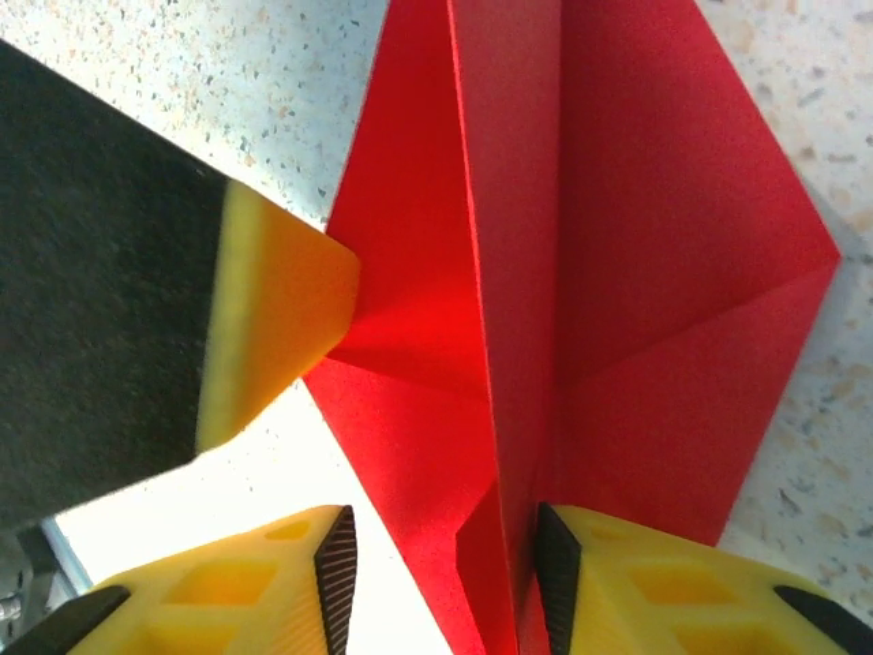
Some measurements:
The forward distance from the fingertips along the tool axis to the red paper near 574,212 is 37 mm.
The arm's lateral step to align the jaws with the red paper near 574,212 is 25 mm to the right.
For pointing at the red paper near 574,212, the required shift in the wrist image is up.
